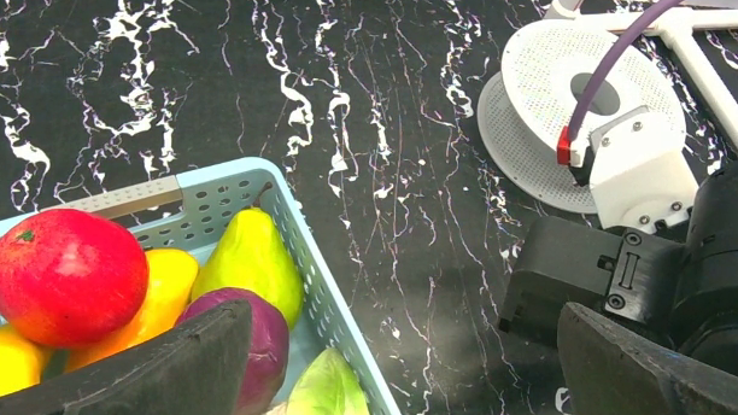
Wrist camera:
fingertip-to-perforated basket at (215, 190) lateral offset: left 13 centimeters
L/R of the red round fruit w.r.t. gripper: left
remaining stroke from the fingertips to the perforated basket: 17 centimeters
